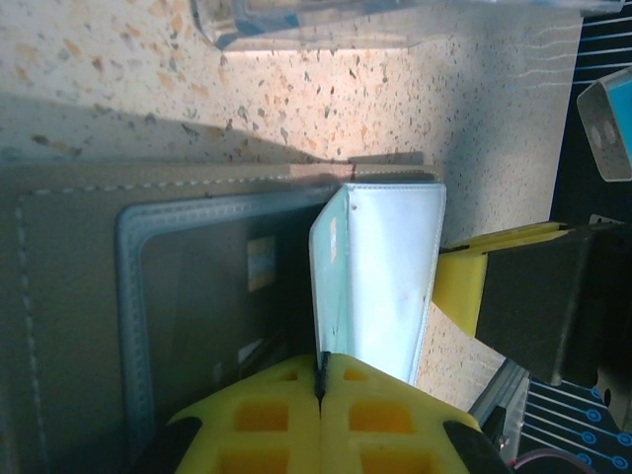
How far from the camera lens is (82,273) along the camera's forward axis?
0.226 ft

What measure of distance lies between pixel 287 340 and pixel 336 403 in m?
0.048

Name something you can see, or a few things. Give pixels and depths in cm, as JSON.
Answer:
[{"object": "teal credit card", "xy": [331, 286], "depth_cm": 10.6}, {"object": "pale-blue pocket leaf", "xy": [390, 268], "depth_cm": 14.6}]

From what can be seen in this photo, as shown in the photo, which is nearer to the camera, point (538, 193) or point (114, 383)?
point (114, 383)

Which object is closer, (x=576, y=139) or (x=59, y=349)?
(x=59, y=349)

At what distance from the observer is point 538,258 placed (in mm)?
146

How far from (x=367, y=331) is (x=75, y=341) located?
9.9 cm

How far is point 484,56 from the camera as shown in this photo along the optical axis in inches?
8.48

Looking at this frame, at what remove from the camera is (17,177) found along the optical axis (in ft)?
0.197

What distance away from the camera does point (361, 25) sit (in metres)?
0.121

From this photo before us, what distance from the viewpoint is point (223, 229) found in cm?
9.1

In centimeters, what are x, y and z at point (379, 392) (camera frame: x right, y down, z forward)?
(1.2, 2.9, 7.1)

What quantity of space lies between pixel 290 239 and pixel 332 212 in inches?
0.56

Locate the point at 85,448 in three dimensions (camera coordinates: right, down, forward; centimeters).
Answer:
(-4.4, 4.0, 7.2)

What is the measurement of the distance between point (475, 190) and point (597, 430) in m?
0.524

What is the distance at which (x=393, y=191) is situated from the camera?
13.9cm

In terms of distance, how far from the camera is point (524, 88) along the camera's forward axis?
0.975 ft

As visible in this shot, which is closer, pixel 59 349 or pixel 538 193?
pixel 59 349
